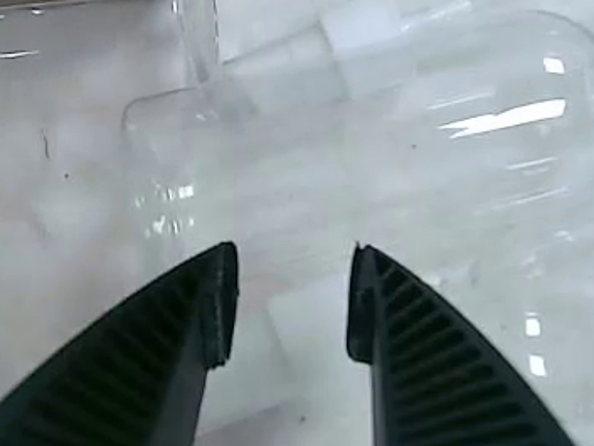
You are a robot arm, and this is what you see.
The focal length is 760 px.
1. Camera distance of point (236, 157) in m? Answer in JSON.
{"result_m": 0.20}
2. distance from camera to point (510, 286) in m? Answer in JSON.
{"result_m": 0.18}
3. Estimate the true distance between point (236, 157) and point (153, 258). Measure in m. Answer in JSON.
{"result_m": 0.03}
4. How much distance separates the camera from point (153, 258) in m? Answer in JSON.
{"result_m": 0.19}
5. I'm trying to figure out how much farther back point (234, 93) is than point (562, 357). Any idea in m? Answer in JSON.
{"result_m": 0.03}
